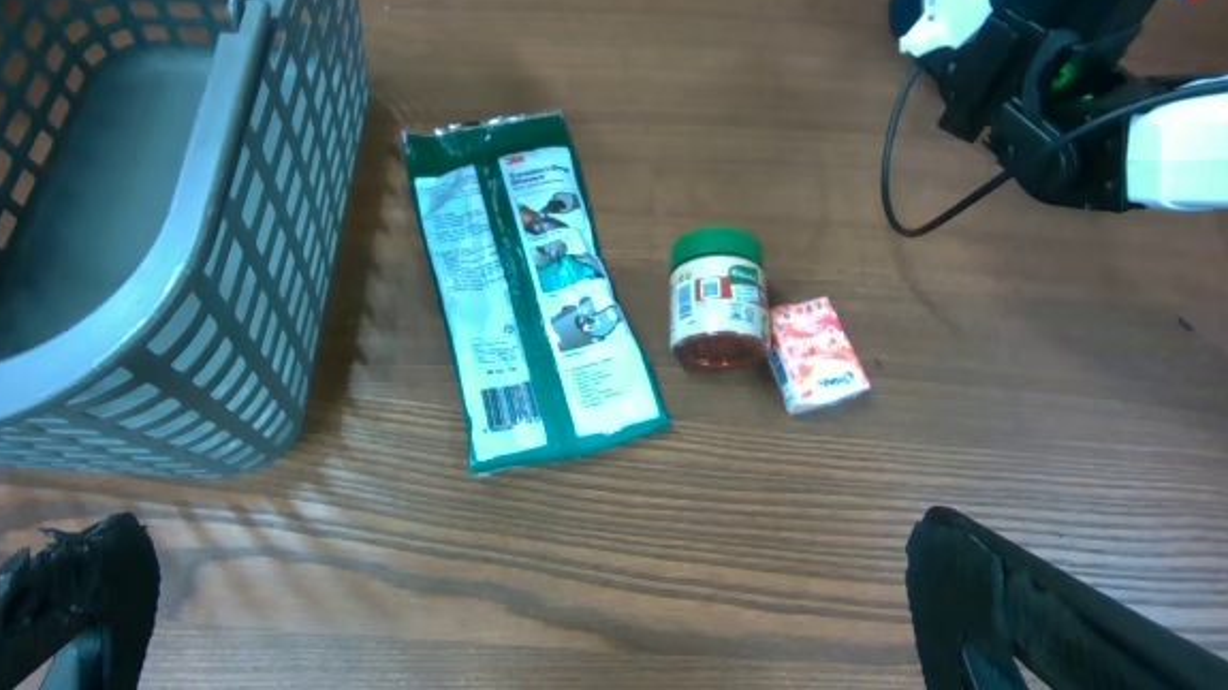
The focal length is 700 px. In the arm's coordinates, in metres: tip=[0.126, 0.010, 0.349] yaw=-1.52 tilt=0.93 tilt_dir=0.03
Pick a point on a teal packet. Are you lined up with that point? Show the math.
Teal packet: pixel (554, 370)
Spot straight below the gripper: (530, 635)
Gap right in the image ≈ 0.013 m
Gap up in the image ≈ 0.169 m
Image right, in the arm's axes = (cos(yaw), sin(yaw)) = (cos(-1.52), sin(-1.52)) = (0.051, -0.999)
Image up, in the arm's axes = (-sin(yaw), cos(yaw)) = (0.999, 0.051)
Move = gap right × image right + gap up × image up = 0.013 × (0.051, -0.999) + 0.169 × (0.999, 0.051) = (0.169, -0.004) m
Target = tip + move = (0.126, 0.010) + (0.169, -0.004) = (0.295, 0.006) m
Distance to move = √(0.169² + (-0.004)²) = 0.169 m
Lined up (within 0.02 m)? 0.169 ≥ 0.02, so no
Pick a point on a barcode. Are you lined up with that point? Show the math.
Barcode: pixel (511, 404)
Spot straight below the gripper: (530, 635)
Gap right in the image ≈ -0.016 m
Gap up in the image ≈ 0.143 m
Image right, in the arm's axes = (cos(yaw), sin(yaw)) = (cos(-1.52), sin(-1.52)) = (0.051, -0.999)
Image up, in the arm's axes = (-sin(yaw), cos(yaw)) = (0.999, 0.051)
Move = gap right × image right + gap up × image up = -0.016 × (0.051, -0.999) + 0.143 × (0.999, 0.051) = (0.142, 0.023) m
Target = tip + move = (0.126, 0.010) + (0.142, 0.023) = (0.268, 0.033) m
Distance to move = √(0.142² + 0.023²) = 0.144 m
Lined up (within 0.02 m)? 0.144 ≥ 0.02, so no
